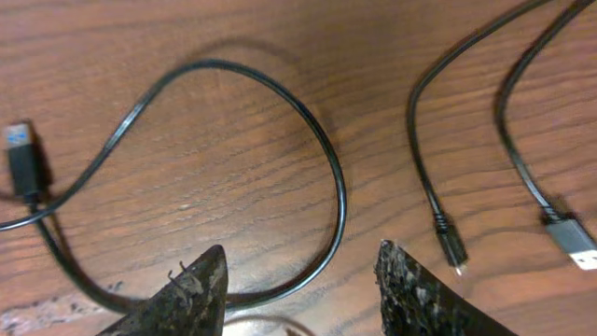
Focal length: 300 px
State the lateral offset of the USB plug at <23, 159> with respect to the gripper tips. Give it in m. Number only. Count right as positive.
-0.155
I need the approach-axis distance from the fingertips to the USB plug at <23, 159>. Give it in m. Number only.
0.084
